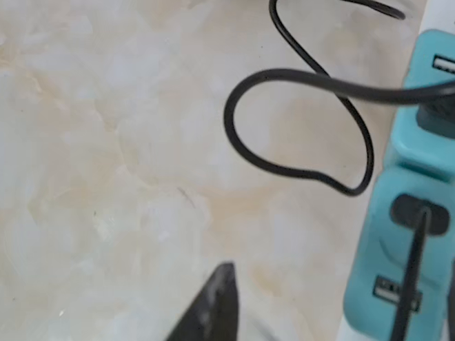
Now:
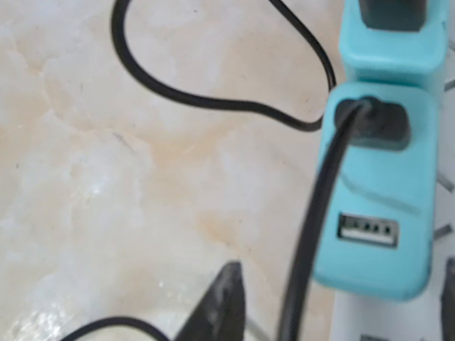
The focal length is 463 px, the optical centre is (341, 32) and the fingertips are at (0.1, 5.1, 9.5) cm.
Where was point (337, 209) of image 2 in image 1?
[375, 272]
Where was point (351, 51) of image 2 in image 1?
[402, 142]
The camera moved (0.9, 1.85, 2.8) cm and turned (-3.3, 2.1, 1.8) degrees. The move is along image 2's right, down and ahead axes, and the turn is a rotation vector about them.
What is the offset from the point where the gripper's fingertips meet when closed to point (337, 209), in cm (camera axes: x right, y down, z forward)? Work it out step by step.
Same point in image 1: (375, 272)
Lens distortion: small, but non-square pixels can throw off triangulation
Depth by eye: about 10.4 cm
Right of the camera: about -0.1 cm
Down from the camera: about 3.7 cm
From the fingertips = (right, down, depth) - fingertips = (-0.1, 3.7, 10.4) - (0.1, 5.1, 9.5) = (-0.2, -1.4, 0.9) cm
Would closing now pinch that exact spot? maybe
